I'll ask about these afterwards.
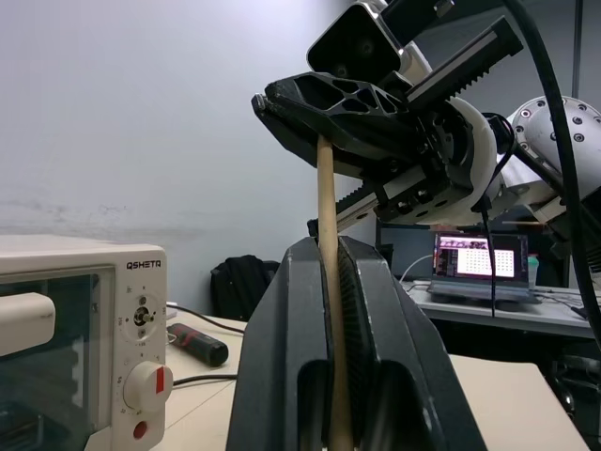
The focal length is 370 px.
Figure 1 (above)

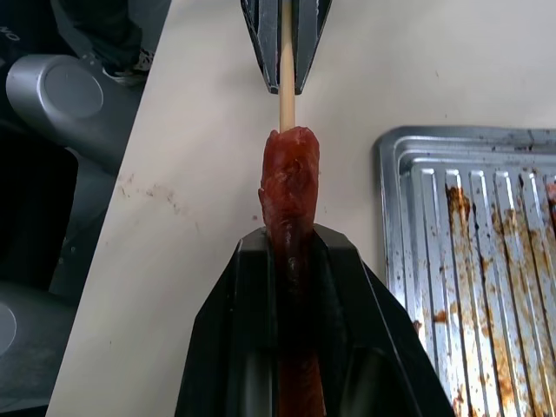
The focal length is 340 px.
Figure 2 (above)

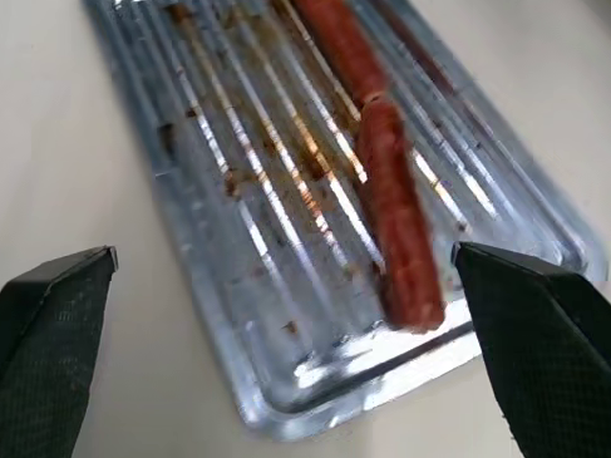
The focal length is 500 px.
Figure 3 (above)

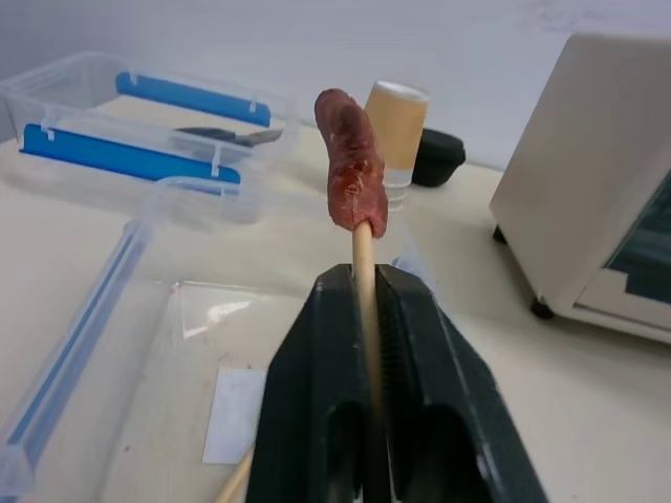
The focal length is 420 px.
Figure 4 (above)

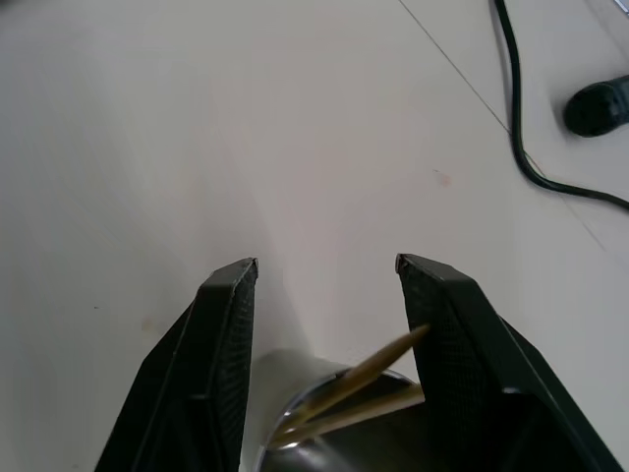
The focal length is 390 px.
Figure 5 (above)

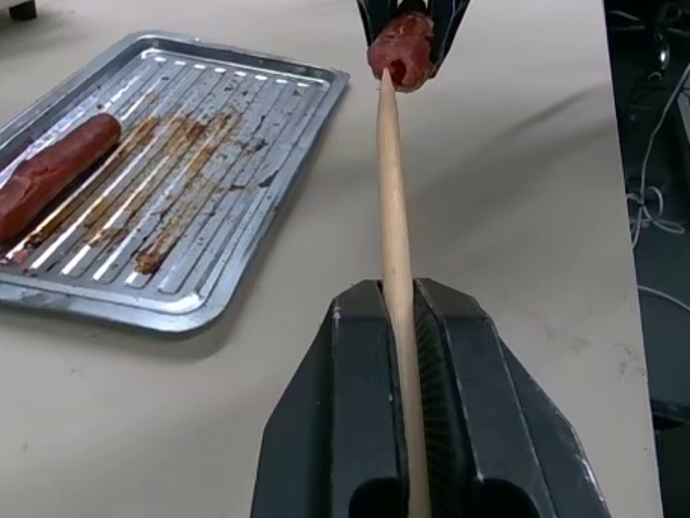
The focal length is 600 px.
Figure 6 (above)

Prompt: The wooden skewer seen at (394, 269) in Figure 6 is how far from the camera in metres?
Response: 0.099 metres

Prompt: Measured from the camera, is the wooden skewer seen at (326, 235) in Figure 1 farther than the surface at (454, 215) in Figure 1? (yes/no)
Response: No

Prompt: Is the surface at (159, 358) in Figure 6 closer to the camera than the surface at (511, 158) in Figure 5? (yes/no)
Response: Yes

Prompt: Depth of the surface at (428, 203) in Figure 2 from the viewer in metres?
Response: 0.162 metres

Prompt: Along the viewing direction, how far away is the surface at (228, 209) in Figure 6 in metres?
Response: 0.253 metres

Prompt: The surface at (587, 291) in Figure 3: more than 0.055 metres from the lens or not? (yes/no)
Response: Yes

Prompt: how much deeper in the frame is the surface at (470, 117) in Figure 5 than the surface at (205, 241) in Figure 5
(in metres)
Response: 0.061 metres

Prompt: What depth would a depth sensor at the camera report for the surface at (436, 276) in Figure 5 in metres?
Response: 0.076 metres

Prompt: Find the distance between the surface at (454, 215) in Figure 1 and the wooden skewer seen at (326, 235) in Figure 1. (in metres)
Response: 0.134 metres

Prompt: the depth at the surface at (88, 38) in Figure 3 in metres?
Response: 0.217 metres

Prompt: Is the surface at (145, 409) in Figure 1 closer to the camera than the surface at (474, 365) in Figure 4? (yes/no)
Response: No

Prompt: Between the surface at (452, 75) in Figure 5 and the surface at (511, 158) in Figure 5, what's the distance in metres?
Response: 0.070 metres

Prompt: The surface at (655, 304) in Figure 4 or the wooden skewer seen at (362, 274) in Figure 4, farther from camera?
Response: The surface at (655, 304) in Figure 4

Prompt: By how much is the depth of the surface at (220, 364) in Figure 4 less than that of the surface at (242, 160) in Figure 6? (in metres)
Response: 0.070 metres

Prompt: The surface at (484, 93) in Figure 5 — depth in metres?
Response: 0.264 metres

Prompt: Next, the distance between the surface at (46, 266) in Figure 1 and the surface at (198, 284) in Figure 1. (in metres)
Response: 0.823 metres

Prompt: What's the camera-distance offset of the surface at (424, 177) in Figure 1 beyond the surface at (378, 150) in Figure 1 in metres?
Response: 0.027 metres

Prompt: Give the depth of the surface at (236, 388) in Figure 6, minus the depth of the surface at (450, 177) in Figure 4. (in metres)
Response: -0.350 metres

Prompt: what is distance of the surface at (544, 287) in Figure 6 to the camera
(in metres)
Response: 0.231 metres

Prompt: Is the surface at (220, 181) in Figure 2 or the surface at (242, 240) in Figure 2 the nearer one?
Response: The surface at (242, 240) in Figure 2

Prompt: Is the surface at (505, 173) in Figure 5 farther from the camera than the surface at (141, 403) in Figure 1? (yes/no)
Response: No

